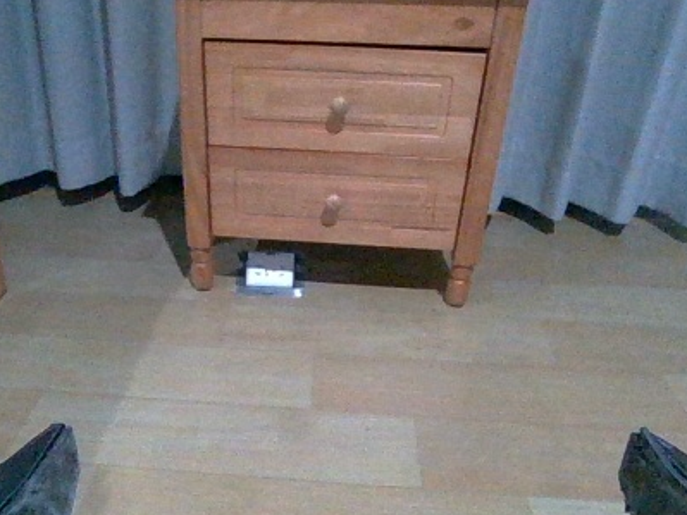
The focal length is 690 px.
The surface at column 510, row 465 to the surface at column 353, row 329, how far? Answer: 33.6 centimetres
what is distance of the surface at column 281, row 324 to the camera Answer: 107.2 centimetres
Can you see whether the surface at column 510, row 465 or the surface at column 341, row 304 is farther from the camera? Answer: the surface at column 341, row 304
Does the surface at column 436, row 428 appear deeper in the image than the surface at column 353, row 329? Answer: no
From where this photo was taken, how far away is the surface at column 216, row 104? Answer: 95.7 centimetres
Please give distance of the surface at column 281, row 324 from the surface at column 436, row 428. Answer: 31.3 centimetres
